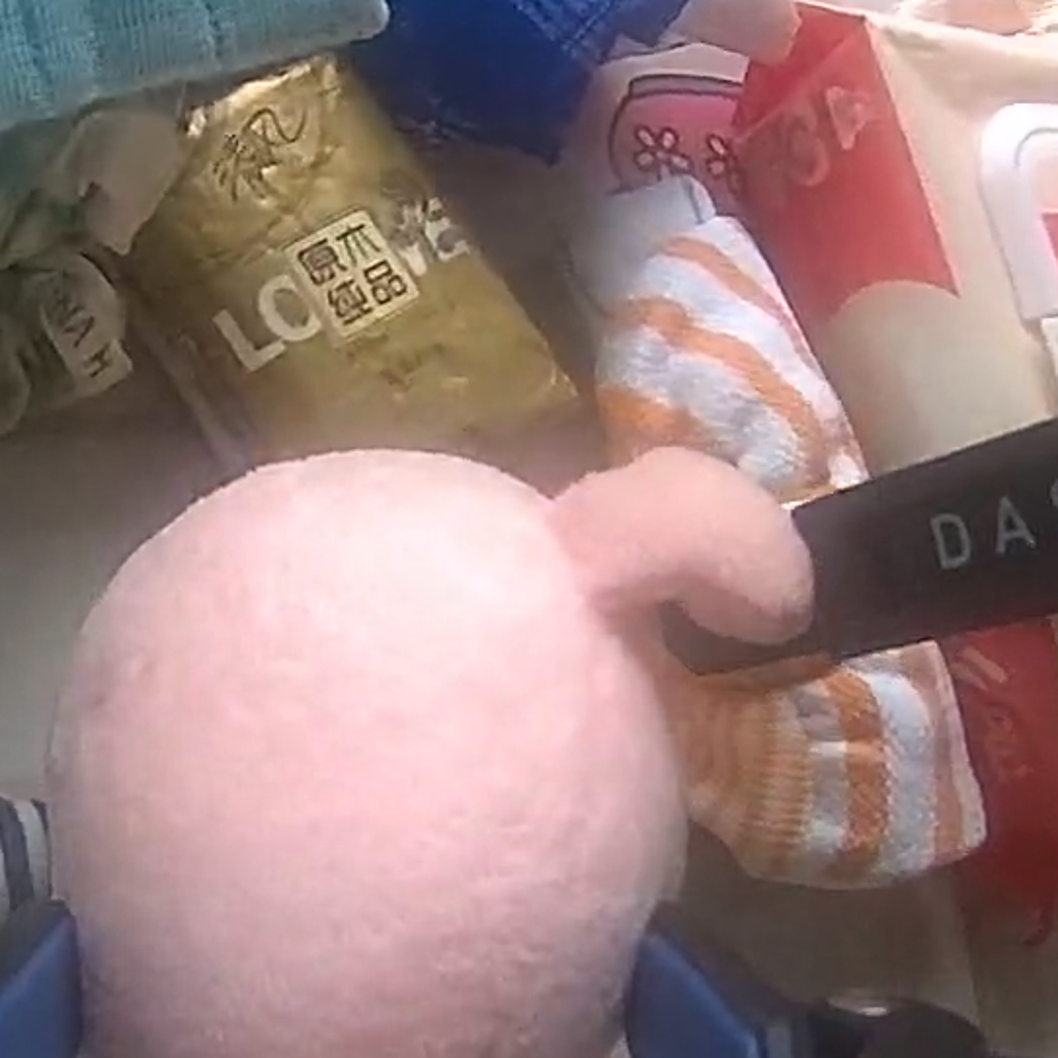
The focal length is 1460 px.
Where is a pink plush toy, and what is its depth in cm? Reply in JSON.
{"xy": [364, 805], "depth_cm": 12.6}
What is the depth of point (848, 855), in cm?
22.7
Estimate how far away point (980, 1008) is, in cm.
27.4
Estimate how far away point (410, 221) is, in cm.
23.6
